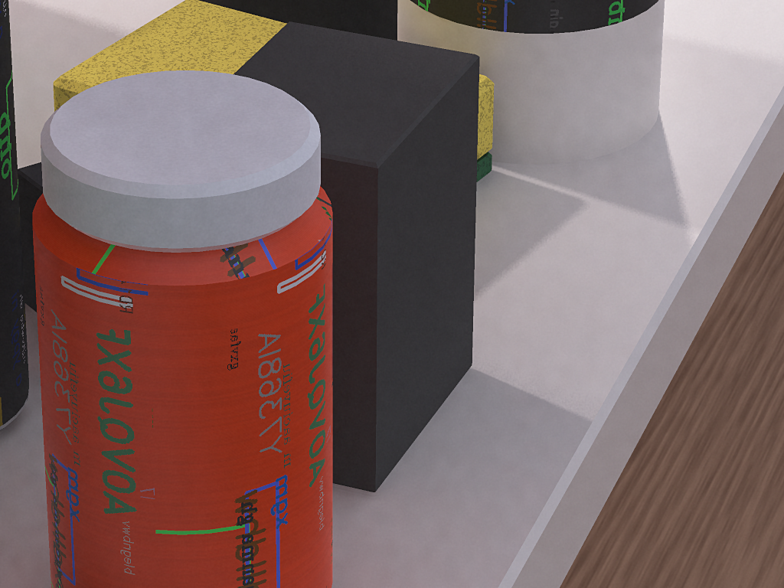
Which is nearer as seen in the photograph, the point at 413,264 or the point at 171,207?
the point at 171,207

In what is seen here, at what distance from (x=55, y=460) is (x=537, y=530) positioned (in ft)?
0.41

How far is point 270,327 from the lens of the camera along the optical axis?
0.64m

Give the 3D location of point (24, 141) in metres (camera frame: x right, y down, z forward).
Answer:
(-0.104, -0.043, 0.901)

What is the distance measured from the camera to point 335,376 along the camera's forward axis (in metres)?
0.73

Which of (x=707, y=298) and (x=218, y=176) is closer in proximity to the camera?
(x=218, y=176)

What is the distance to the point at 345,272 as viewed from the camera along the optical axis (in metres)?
0.72

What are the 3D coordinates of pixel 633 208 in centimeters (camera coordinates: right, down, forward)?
(6.6, -2.3, 86.8)

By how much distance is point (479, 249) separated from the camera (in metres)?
0.85

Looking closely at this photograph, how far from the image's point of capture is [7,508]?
2.411 feet

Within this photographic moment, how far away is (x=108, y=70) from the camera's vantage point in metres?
0.87

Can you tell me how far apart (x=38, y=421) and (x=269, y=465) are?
5.04 inches

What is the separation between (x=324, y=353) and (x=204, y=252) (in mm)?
43

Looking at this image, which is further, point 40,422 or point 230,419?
point 40,422

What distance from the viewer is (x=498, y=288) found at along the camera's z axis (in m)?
0.83

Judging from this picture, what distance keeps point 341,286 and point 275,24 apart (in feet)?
0.65

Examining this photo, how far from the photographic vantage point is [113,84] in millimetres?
662
